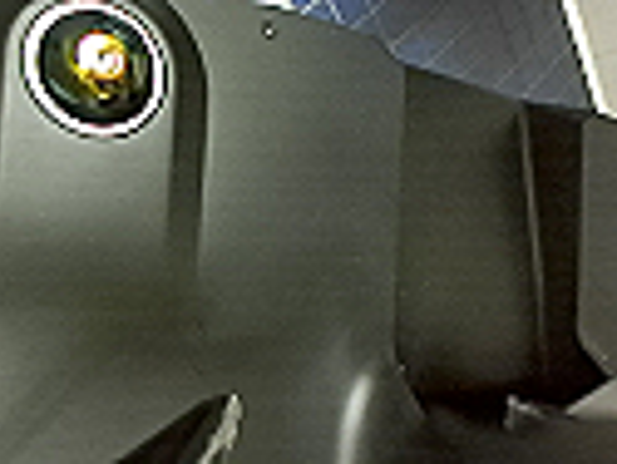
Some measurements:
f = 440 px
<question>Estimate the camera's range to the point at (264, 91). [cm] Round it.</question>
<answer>22cm</answer>
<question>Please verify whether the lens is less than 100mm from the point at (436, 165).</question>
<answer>no</answer>
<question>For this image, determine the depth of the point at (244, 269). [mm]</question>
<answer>212mm</answer>
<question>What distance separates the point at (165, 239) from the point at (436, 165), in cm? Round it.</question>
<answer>22cm</answer>
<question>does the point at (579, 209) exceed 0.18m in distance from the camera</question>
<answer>yes</answer>
